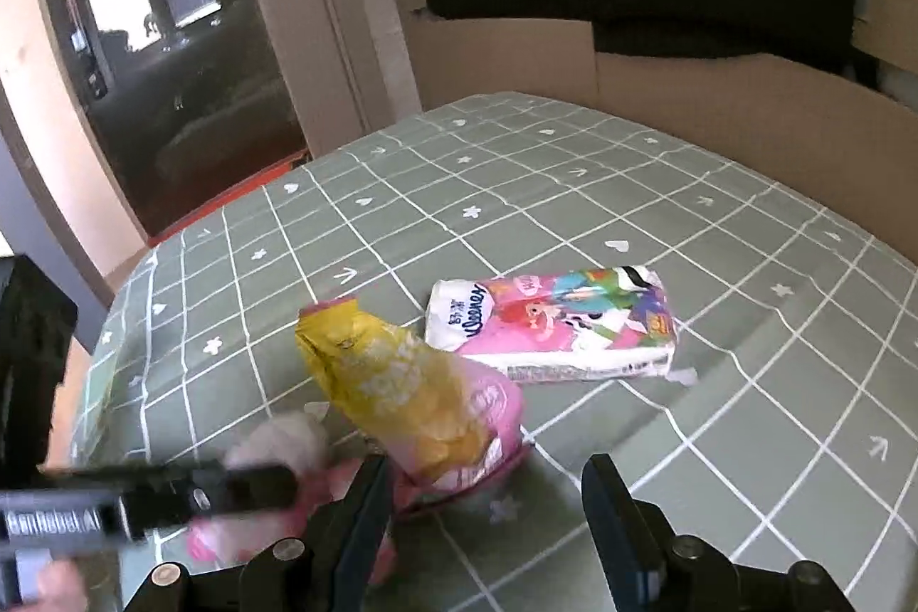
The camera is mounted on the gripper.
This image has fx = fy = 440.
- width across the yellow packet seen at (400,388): 41 millimeters
